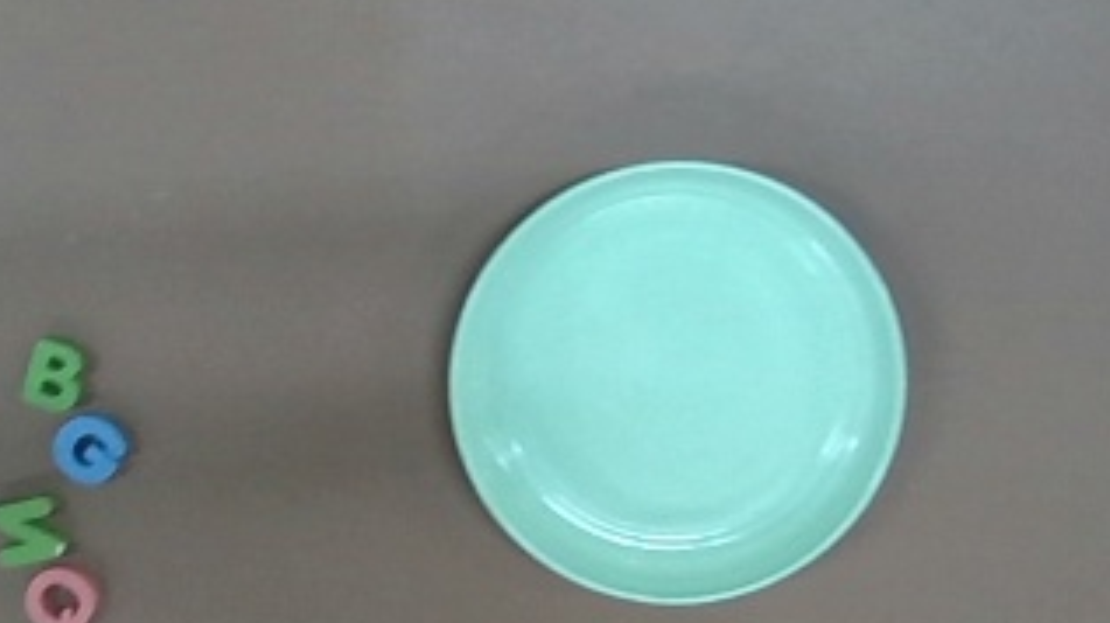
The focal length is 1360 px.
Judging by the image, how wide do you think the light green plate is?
Around 19.8 centimeters.
